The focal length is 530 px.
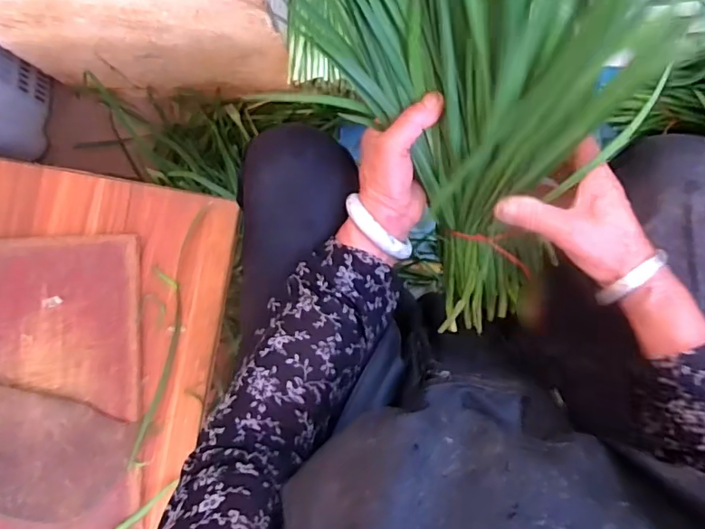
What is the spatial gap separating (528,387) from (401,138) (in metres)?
0.248

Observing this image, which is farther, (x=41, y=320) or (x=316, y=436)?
(x=41, y=320)

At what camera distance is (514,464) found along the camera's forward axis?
318 mm

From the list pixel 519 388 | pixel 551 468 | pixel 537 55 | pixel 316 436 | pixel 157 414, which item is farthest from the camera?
pixel 157 414

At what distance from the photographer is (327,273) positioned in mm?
424

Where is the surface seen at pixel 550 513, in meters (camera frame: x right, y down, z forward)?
(0.105, 0.131, 0.286)

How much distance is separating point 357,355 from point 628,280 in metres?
0.214

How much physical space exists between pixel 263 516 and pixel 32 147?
3.113 feet

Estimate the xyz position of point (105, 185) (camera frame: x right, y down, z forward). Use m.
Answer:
(-0.304, -0.098, 0.648)

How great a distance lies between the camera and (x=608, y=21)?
12.82 inches

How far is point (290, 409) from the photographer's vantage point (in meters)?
0.403

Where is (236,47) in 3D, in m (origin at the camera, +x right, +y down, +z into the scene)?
(-0.163, -0.306, 0.731)

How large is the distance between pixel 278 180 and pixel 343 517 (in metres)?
0.256

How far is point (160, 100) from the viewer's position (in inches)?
36.61

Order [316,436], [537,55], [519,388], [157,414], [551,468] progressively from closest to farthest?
1. [551,468]
2. [537,55]
3. [316,436]
4. [519,388]
5. [157,414]

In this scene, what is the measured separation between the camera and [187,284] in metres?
0.635

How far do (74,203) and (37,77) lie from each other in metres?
0.446

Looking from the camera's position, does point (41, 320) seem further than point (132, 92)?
No

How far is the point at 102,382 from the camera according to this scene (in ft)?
2.041

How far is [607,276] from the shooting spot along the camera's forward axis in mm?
380

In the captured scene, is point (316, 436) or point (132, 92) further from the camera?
point (132, 92)

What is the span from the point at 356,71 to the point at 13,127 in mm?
812

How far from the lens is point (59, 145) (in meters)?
1.009
